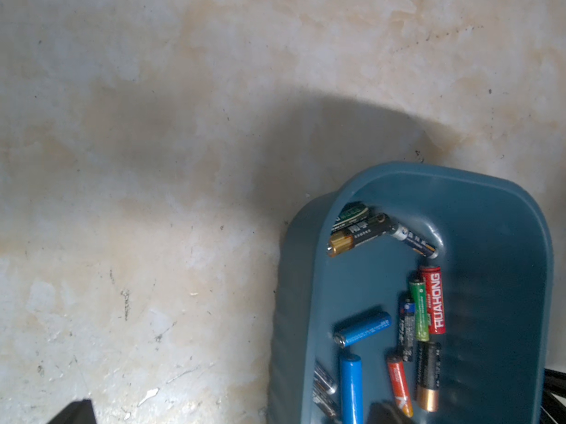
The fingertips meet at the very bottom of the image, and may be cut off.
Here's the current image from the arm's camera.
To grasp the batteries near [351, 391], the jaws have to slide right.
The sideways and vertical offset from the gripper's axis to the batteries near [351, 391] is 7.6 cm right and 9.6 cm down.
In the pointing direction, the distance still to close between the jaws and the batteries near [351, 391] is 8.4 cm.
